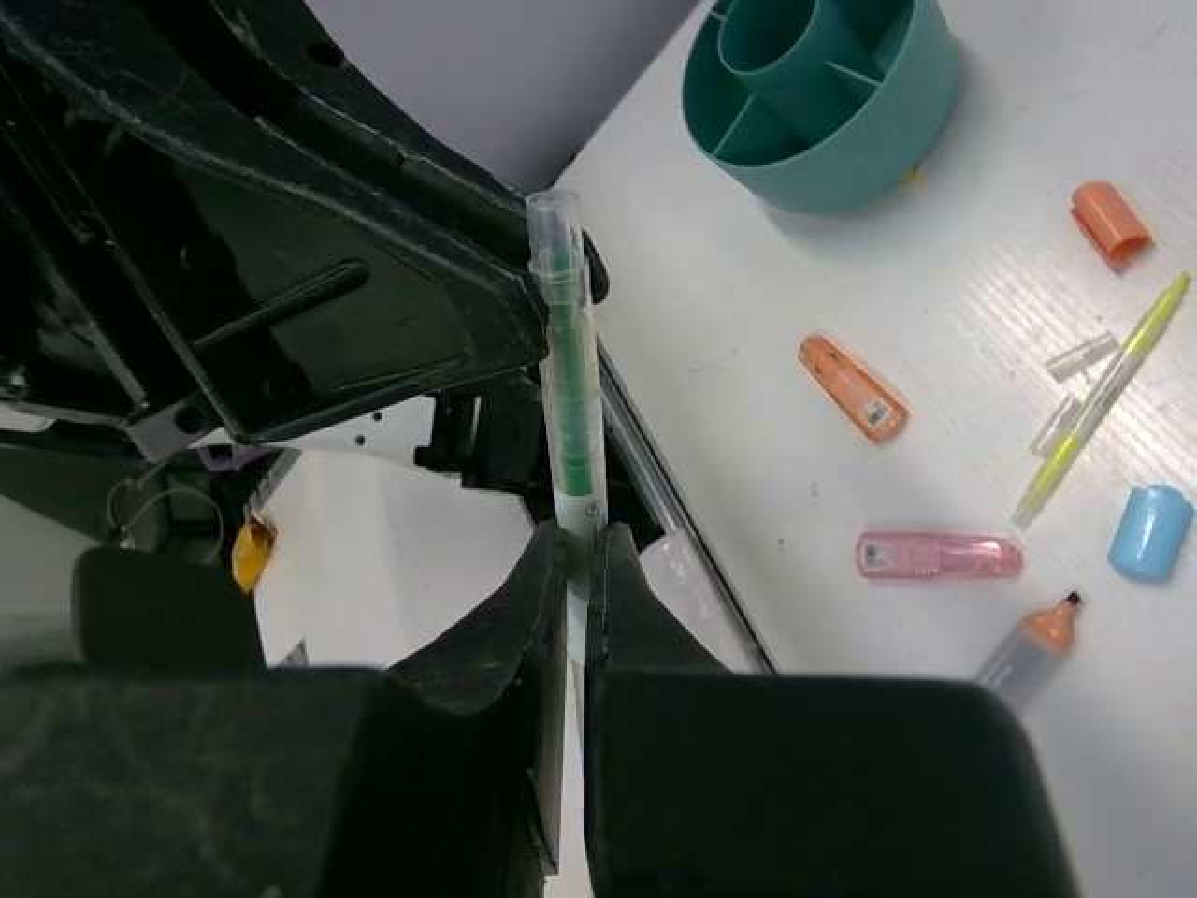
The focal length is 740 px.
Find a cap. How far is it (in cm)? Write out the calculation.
Position in the image: (1115, 232)
Endpoints: (1081, 187), (1133, 254)
Apparent size = √((1133 − 1081)² + (254 − 187)²) = 85 px
Actual size ≈ 4.2 cm
Distance = focal length × actual size ÷ apparent size = 740 × 4.2 ÷ 85 = 36.6 cm
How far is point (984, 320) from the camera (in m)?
0.41
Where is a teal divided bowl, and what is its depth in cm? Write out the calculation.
Position in the image: (816, 101)
Endpoints: (683, 106), (951, 106)
Apparent size = 951 − 683 = 268 px
Actual size ≈ 15.8 cm
Distance = focal length × actual size ÷ apparent size = 740 × 15.8 ÷ 268 = 43.6 cm
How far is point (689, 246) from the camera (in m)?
0.56
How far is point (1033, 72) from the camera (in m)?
0.42
